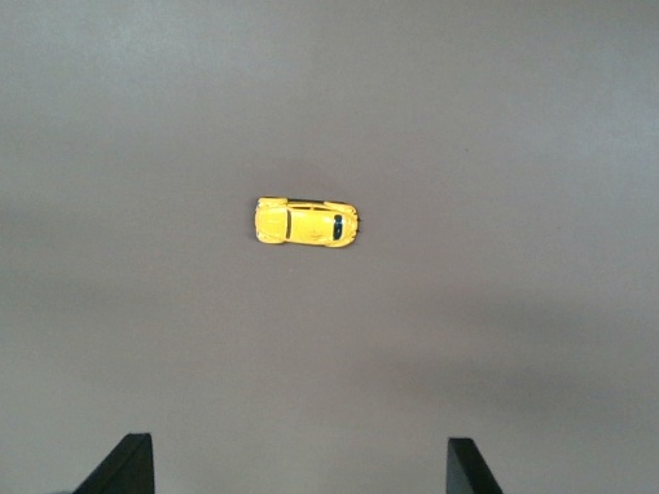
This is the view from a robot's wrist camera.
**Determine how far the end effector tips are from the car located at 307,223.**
approx 13.7 in

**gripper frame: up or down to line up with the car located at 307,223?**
up

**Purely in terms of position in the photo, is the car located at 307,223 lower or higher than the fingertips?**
higher

